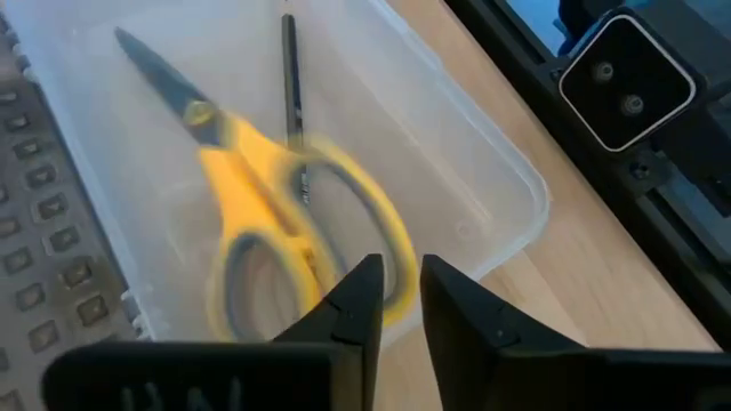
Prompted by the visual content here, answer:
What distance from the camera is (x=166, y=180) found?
160 millimetres

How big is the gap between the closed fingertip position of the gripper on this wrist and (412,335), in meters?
0.048

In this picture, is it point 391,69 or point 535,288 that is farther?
point 391,69

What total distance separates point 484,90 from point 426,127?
0.137 feet

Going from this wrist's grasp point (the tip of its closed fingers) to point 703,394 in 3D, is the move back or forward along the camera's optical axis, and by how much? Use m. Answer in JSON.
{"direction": "back", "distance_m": 0.074}

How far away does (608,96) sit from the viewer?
156 mm

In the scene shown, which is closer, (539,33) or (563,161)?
(563,161)

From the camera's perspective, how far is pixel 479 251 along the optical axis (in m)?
0.158

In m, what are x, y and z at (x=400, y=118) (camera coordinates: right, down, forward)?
(0.015, -0.045, 0.181)

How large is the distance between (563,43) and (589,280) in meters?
0.130

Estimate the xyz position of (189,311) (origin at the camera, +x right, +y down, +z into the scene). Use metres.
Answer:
(-0.068, 0.039, 0.140)

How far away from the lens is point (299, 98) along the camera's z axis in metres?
0.181

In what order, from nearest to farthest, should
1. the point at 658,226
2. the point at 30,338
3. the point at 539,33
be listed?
the point at 30,338 < the point at 658,226 < the point at 539,33

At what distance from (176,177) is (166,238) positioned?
27mm

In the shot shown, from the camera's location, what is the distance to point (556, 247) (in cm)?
16.2

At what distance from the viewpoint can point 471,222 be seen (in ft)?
0.535

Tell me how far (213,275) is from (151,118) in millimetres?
86

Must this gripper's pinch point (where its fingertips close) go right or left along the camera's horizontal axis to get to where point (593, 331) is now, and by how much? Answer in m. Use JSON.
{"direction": "right", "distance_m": 0.081}

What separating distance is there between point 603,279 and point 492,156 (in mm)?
71

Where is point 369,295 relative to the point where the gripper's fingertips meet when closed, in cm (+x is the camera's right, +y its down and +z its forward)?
(-1.0, -0.1, -3.2)

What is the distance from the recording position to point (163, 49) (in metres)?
0.189

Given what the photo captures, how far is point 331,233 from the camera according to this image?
153mm

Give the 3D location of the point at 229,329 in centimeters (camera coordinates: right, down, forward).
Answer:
(-5.0, 4.3, 13.2)

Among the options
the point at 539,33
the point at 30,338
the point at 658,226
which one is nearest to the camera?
the point at 30,338

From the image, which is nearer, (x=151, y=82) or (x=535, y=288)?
(x=535, y=288)

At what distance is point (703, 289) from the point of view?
0.154 m

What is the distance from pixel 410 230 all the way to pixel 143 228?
0.112 m
